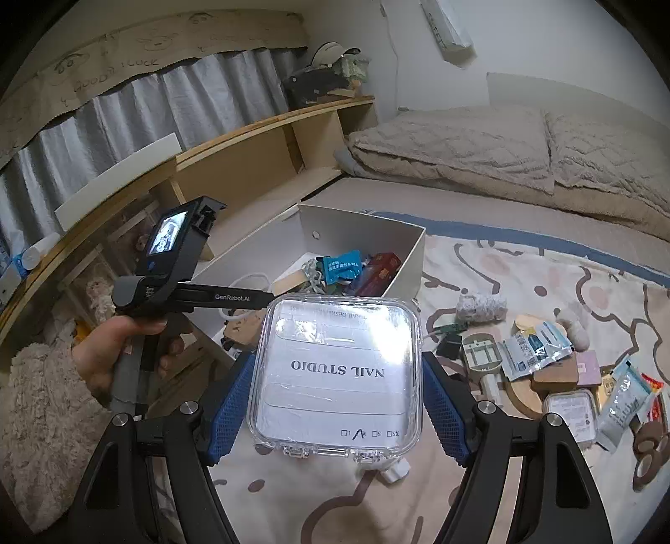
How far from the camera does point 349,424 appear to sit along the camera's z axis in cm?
9.2

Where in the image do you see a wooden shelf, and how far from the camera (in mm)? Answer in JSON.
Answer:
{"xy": [268, 138], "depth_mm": 905}

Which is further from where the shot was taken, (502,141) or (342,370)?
(502,141)

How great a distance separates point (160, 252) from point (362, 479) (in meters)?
0.297

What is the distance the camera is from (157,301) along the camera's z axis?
16.3 cm

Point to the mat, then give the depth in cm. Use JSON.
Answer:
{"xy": [524, 276], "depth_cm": 36.1}

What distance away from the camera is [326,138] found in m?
0.933

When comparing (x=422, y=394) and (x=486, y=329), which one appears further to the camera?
(x=486, y=329)

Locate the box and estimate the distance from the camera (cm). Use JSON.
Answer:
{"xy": [411, 260], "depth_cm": 32.4}

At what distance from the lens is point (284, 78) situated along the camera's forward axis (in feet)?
2.975

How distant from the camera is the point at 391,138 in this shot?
774 mm

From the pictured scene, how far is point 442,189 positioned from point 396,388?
794 mm

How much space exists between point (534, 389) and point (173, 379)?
0.504 meters

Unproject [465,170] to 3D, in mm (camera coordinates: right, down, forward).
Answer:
(391, -359, 662)

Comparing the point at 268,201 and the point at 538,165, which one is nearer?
the point at 538,165

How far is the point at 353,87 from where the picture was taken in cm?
83.8

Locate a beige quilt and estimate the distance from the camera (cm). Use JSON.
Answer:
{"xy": [503, 142], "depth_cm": 58.8}

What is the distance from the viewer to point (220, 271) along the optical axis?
1.252 feet

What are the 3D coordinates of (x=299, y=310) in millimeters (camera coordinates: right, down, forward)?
(-17, 10, 118)

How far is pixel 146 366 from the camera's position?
175 mm

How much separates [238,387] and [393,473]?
0.198m
